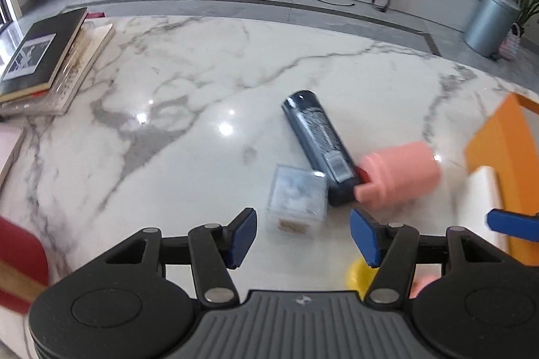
* **the black bottle depth (millimetres):** 275
* **the bin depth (millimetres):** 1219
* **the pink cylinder depth (millimetres):** 241
* **the orange box depth (millimetres):** 213
* **width of the black bottle in scene (millimetres):** 38
